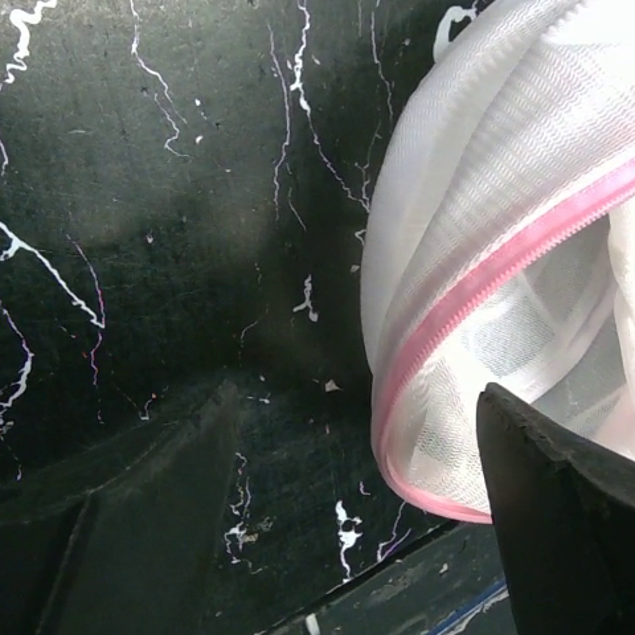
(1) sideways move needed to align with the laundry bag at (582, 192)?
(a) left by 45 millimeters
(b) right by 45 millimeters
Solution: (b) right by 45 millimeters
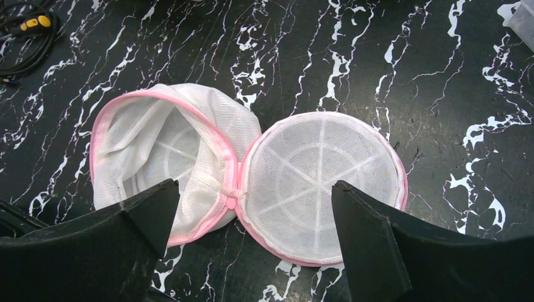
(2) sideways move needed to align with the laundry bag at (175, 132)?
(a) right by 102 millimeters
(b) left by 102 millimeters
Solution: (b) left by 102 millimeters
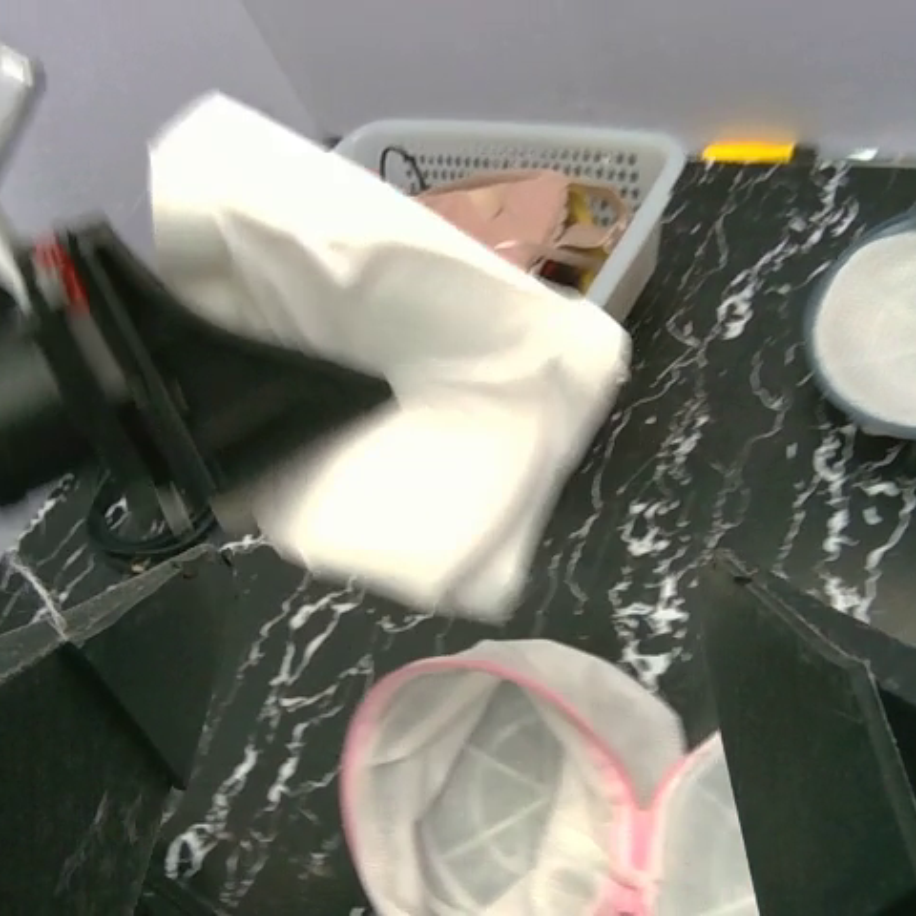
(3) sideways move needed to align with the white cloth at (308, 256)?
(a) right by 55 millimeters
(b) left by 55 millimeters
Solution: (b) left by 55 millimeters
